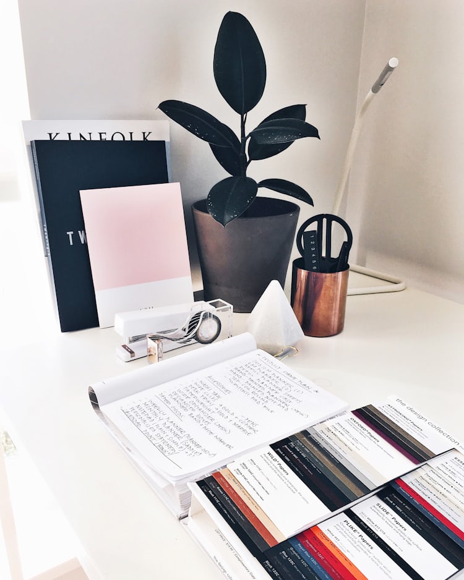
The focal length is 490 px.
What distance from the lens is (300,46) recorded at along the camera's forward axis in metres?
1.12

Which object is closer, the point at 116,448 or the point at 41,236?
the point at 116,448

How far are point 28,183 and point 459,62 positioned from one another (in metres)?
0.92

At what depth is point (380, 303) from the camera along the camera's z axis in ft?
3.50

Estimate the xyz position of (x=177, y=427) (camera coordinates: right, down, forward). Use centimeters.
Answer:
(-6, 16, 58)

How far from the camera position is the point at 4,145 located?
36.9 inches

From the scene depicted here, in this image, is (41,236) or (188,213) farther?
(188,213)

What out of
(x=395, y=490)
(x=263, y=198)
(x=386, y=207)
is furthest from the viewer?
(x=386, y=207)

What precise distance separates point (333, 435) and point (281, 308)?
0.96 ft

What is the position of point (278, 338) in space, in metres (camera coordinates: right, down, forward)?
(0.08, 0.08, 0.81)

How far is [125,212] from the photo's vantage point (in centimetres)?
90

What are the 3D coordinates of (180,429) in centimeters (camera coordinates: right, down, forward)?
(-6, 16, 58)

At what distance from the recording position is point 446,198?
1130 millimetres

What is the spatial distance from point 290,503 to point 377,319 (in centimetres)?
60

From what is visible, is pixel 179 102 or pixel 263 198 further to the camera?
pixel 263 198

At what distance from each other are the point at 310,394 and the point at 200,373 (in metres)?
0.16

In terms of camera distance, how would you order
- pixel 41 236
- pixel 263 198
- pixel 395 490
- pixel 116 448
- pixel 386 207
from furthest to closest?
1. pixel 386 207
2. pixel 263 198
3. pixel 41 236
4. pixel 116 448
5. pixel 395 490

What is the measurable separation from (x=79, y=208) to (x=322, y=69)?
69 centimetres

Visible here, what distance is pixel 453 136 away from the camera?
109cm

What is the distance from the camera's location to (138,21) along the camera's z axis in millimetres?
904

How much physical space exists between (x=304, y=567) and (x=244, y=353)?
1.28 ft

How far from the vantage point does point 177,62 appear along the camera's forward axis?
97 cm

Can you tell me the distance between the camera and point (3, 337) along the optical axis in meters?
1.04
